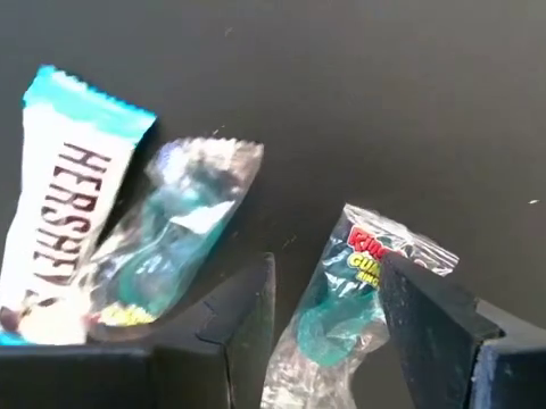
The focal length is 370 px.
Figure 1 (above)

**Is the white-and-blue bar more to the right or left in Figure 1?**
left

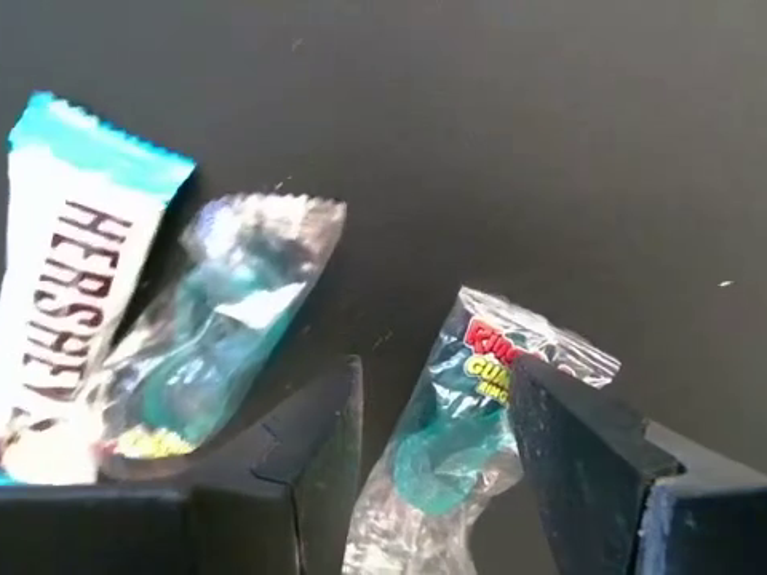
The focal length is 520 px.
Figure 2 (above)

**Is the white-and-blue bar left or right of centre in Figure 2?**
left

